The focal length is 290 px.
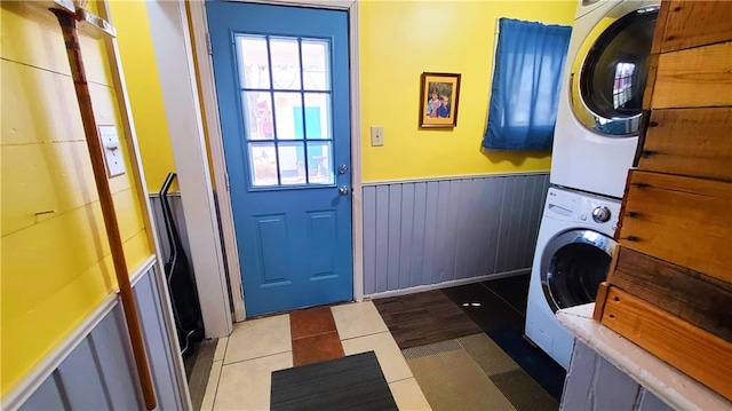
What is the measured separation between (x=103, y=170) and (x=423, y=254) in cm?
198

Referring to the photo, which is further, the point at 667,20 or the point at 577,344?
the point at 577,344

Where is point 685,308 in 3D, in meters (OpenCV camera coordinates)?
(0.49, 0.16, 0.45)

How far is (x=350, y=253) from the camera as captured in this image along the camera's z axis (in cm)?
213

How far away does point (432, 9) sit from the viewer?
6.07 ft

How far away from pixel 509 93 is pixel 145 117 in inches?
90.4

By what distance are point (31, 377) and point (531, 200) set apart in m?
2.78

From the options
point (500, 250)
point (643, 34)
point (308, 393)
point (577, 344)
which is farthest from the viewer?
point (500, 250)

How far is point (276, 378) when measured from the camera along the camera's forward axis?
156 centimetres

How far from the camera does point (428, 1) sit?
5.99 ft

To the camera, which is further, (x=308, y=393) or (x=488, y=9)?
(x=488, y=9)

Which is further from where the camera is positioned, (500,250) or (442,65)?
(500,250)

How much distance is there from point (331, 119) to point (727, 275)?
1.73 meters

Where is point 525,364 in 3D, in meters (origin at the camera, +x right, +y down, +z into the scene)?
(0.89, 0.88, 1.64)

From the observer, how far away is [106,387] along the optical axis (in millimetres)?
760

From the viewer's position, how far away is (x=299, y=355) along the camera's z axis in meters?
1.72

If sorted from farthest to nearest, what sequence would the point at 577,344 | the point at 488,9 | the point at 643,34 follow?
the point at 488,9
the point at 643,34
the point at 577,344

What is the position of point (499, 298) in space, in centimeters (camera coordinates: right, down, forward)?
(103, 72, 228)

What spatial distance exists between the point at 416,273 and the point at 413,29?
1705 mm

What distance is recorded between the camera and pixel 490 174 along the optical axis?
2.29 meters

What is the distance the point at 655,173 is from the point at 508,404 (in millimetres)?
1382

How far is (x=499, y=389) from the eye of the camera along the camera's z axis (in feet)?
4.89

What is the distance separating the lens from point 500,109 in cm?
210
